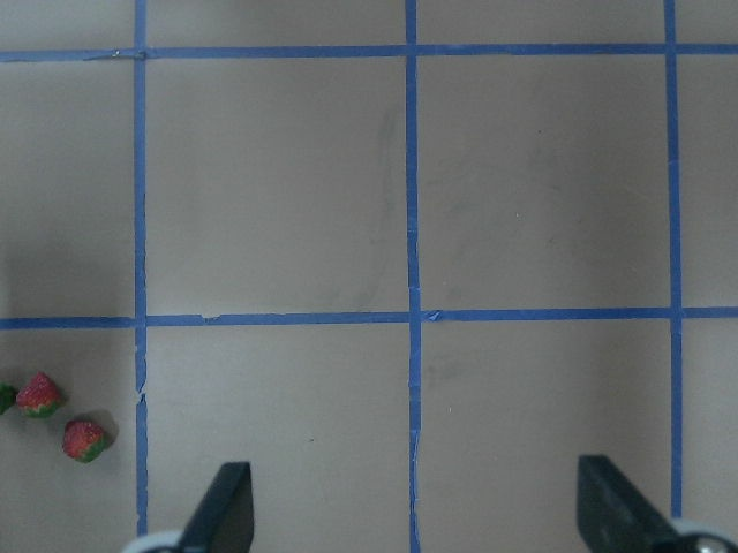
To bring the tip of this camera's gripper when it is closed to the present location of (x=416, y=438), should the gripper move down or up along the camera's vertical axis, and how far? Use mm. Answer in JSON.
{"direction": "down", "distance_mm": 85}

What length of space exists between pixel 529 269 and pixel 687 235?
0.146 m

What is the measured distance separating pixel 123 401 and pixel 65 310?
0.096m

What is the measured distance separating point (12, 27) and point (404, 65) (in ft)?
1.140

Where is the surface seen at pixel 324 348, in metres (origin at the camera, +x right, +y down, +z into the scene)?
(-0.041, 0.062, 0.476)

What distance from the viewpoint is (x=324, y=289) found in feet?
1.560

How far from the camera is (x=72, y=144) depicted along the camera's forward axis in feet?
1.543

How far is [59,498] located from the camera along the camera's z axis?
1.554 feet

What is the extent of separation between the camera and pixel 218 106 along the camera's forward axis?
0.472 metres

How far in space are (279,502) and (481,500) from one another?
180 mm

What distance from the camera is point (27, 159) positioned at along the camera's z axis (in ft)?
1.542

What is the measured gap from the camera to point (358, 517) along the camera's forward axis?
1.569 feet

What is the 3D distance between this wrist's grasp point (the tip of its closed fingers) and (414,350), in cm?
31.8

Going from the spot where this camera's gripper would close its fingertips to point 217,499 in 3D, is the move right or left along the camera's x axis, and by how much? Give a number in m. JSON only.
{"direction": "left", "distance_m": 0.048}

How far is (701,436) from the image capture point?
0.482 m

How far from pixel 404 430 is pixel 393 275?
138 millimetres

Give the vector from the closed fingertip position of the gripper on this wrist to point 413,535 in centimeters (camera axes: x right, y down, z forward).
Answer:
(2.6, 17.2, 31.8)

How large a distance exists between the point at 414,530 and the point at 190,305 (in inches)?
11.12

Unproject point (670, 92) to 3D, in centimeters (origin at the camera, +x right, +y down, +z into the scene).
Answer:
(26.8, -16.6, 47.7)

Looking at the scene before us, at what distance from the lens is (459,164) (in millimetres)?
476

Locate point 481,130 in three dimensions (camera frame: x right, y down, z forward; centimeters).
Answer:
(9.8, -13.1, 47.6)

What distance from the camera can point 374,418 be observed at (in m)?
0.477
